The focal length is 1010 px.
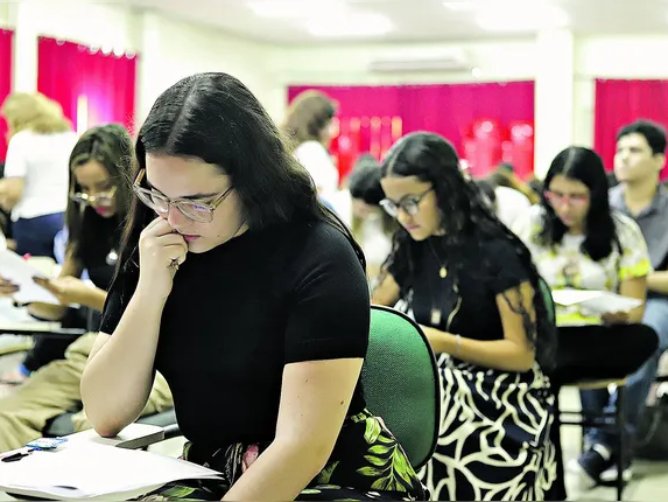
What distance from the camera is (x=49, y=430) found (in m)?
2.69

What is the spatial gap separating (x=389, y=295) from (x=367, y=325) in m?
1.30

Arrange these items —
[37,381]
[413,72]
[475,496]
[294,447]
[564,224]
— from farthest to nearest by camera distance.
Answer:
[413,72] → [564,224] → [37,381] → [475,496] → [294,447]

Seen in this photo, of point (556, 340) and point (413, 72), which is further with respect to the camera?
point (413, 72)

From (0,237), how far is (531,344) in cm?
261

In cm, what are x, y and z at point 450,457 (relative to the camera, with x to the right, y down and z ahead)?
(27, 48, 235)

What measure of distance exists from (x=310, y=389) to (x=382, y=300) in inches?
55.3

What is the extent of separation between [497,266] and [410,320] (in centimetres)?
64

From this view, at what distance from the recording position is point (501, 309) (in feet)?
8.06

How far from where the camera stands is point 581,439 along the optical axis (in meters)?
4.10

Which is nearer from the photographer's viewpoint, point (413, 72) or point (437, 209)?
point (437, 209)

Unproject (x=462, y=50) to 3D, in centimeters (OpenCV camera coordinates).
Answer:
(160, -249, 1253)

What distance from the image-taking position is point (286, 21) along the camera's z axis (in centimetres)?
1138

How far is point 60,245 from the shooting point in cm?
367

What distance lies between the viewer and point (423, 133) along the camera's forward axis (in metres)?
2.57

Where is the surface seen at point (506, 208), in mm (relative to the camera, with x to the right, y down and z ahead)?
(856, -211, 4997)

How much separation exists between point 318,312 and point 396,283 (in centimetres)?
132

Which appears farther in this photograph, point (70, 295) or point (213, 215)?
point (70, 295)

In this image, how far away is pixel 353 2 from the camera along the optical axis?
31.0 ft

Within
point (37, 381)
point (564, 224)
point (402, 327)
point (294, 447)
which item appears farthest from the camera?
point (564, 224)

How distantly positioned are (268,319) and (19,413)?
1521 mm

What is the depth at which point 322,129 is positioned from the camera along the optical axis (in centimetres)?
491

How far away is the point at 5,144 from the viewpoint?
29.4 feet
